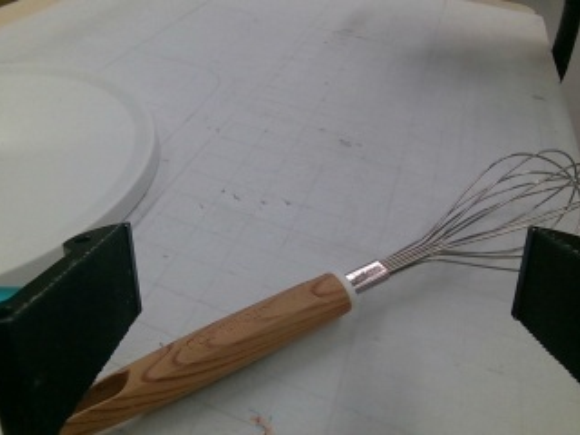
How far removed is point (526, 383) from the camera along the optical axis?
168mm

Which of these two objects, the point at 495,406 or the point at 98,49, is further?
the point at 98,49

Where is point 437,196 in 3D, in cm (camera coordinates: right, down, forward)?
(9.3, -1.3, 24.8)

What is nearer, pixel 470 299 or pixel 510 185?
pixel 470 299

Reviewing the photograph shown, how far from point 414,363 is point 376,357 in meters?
0.017

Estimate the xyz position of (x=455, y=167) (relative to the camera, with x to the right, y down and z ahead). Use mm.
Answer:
(114, -34, 270)

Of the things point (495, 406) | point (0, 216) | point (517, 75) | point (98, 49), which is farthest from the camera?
point (517, 75)

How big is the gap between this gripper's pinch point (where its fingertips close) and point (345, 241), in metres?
0.104

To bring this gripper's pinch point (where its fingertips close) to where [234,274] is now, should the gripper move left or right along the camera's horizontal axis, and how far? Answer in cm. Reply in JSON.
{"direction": "left", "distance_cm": 3.6}

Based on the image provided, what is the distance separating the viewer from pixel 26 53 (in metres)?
0.336

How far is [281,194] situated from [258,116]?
8.7cm

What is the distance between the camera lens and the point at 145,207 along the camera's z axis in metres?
0.221

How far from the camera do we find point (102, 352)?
78 millimetres

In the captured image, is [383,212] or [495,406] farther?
[383,212]

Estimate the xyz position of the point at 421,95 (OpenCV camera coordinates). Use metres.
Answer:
(0.113, -0.105, 0.338)

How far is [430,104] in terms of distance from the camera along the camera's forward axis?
0.328m

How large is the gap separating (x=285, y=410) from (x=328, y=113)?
0.725 ft

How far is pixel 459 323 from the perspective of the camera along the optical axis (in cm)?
18.5

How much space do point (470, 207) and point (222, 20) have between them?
326mm

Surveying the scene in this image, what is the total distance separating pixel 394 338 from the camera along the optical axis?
7.00 inches

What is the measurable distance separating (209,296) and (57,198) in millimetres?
100

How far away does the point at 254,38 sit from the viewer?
1.290 ft

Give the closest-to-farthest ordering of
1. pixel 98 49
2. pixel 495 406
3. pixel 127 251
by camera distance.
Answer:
1. pixel 127 251
2. pixel 495 406
3. pixel 98 49

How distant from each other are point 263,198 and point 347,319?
0.291 ft

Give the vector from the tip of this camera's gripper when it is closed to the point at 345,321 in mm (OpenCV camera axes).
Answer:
(17, 41, 68)

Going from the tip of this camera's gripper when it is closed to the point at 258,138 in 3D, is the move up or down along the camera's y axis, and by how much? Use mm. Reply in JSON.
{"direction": "up", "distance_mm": 63}

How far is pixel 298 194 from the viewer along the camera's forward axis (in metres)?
0.239
